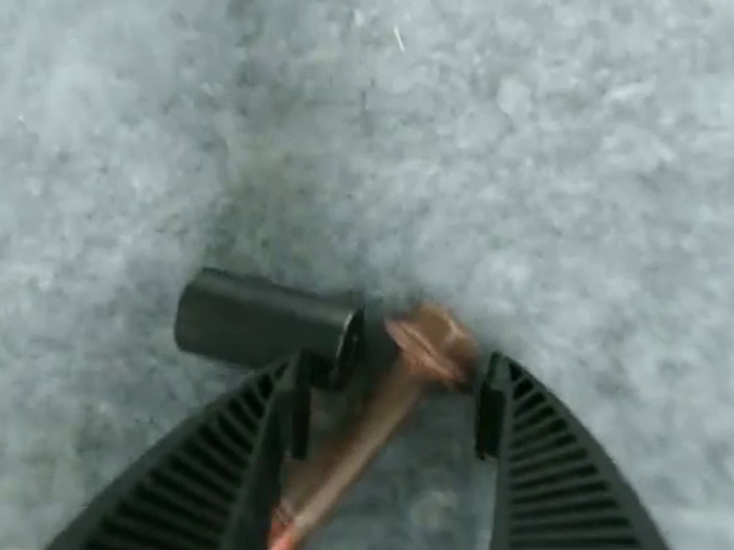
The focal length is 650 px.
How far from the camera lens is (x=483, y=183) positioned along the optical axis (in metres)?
0.135

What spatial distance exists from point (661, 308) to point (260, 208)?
0.084 m

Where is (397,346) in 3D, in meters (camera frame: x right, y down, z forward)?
(0.006, 0.014, 0.130)

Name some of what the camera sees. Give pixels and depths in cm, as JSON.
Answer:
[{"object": "copper bolt", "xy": [369, 425], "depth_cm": 12.0}, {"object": "black sleeve", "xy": [265, 320], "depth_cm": 12.5}]

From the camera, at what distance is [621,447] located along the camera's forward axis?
4.65 inches

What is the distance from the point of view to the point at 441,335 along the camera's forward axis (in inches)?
4.66

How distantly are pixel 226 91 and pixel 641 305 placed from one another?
4.04 inches

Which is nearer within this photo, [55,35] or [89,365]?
[89,365]

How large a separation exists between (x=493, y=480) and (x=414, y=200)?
0.057m

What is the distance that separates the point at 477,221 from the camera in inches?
5.24

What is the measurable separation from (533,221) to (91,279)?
0.099m

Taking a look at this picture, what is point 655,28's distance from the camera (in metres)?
0.135

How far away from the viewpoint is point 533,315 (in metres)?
0.126

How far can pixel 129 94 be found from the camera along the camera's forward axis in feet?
0.517

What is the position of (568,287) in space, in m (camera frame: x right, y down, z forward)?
(0.039, 0.002, 0.126)

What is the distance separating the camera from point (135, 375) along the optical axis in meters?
0.140

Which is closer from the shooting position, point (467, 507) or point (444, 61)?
point (467, 507)

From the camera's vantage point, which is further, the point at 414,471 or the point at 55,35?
the point at 55,35
